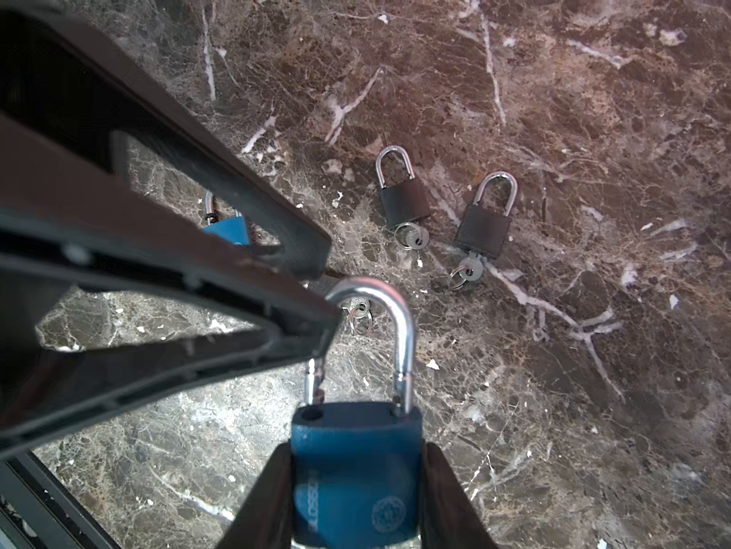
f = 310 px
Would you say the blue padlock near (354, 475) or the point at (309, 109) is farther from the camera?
The point at (309, 109).
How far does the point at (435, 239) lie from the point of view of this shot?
23.5 cm.
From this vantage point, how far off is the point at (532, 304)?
22.2 cm.
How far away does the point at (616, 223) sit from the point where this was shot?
22.4 cm.
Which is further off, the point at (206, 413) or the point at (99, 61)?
The point at (206, 413).
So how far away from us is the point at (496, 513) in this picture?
20.8 cm.
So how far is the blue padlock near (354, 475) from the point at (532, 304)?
19.0 cm.
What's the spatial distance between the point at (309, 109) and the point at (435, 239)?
14.5 cm.
